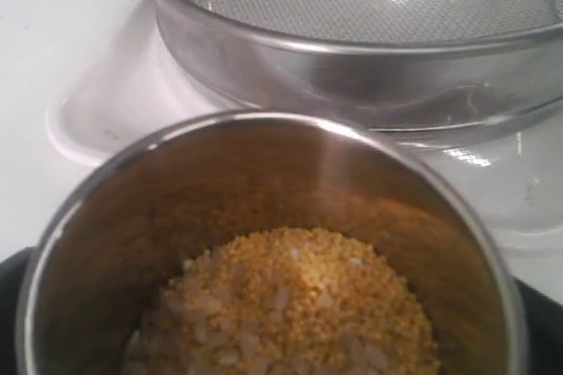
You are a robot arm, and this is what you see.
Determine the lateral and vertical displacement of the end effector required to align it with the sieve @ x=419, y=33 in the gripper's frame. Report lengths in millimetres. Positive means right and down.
+82, -41
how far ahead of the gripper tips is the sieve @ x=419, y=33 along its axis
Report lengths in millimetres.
132
